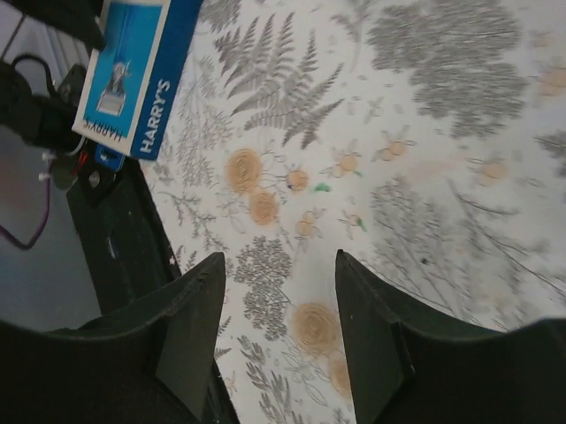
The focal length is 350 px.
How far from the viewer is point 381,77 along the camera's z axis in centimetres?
24.8

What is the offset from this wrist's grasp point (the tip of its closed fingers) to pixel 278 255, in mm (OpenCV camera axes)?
(-3, 14, 137)

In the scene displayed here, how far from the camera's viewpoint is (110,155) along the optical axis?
38.8 centimetres

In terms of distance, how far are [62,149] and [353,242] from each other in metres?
0.378

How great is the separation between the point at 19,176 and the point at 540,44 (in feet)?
2.222

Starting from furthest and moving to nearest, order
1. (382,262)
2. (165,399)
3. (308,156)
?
1. (308,156)
2. (382,262)
3. (165,399)

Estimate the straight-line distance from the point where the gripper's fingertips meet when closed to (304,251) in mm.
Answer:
126

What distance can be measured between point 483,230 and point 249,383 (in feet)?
0.714

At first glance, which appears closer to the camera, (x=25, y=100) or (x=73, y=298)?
(x=25, y=100)

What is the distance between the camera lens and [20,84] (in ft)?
1.170

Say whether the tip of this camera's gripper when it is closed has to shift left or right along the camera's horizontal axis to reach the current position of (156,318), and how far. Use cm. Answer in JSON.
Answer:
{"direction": "left", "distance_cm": 2.7}

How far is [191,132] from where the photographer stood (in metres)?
0.347

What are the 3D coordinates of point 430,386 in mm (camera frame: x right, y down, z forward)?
(24, 28, 56)

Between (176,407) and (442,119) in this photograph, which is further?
(442,119)

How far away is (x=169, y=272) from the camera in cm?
35.7

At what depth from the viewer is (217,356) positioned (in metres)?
0.314

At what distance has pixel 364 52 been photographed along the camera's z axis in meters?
0.256

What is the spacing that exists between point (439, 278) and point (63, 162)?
1.623 ft

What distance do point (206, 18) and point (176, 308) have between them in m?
0.345

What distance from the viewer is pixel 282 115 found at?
0.291m

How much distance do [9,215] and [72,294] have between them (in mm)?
236

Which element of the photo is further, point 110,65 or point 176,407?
point 110,65

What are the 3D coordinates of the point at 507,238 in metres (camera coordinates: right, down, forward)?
(0.132, 0.014, 0.203)

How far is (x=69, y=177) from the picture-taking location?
1.539 ft

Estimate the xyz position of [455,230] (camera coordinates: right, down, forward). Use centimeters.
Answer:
(10.9, 0.9, 21.8)

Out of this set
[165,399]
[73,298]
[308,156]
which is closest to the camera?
[165,399]

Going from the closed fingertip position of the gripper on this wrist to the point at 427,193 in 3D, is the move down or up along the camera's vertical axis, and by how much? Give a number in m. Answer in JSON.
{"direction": "up", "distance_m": 0.034}
